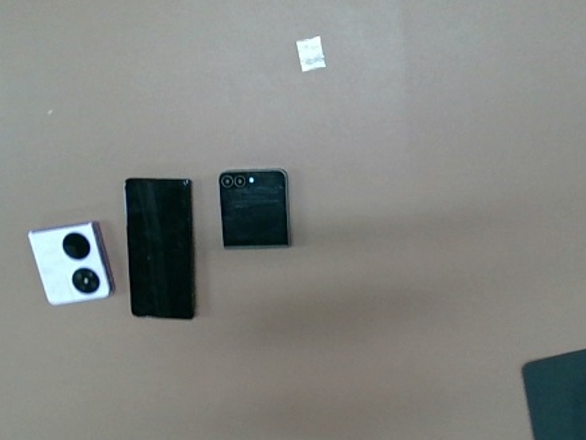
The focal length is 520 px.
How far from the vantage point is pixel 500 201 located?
1.782 ft

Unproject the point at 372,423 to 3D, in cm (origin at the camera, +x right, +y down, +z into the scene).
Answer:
(9.4, 24.2, 59.9)

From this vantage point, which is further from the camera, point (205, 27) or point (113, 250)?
point (113, 250)

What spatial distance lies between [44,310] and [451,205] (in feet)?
1.55

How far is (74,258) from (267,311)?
0.721 ft

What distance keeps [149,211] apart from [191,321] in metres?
0.13

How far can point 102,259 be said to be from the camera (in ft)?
1.88

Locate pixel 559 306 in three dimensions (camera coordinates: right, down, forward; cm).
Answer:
(29.4, 9.5, 55.8)

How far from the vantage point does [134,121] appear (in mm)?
555

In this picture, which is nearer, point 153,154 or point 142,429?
point 153,154

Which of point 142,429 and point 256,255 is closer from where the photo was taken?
point 256,255

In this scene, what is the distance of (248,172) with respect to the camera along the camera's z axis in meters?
0.55

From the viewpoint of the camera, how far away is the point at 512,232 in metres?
0.55

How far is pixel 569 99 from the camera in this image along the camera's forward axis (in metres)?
0.52

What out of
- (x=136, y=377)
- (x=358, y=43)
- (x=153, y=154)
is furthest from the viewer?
(x=136, y=377)

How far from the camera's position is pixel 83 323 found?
600 millimetres

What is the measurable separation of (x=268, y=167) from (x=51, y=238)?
0.25m

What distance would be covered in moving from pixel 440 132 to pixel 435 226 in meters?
0.10

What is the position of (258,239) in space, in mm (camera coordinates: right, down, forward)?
(-38, 22, 566)

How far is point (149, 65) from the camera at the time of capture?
0.54 m

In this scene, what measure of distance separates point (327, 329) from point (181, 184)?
226 mm

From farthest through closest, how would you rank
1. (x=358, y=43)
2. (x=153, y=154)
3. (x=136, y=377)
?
(x=136, y=377), (x=153, y=154), (x=358, y=43)

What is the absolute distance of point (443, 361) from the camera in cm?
57.9
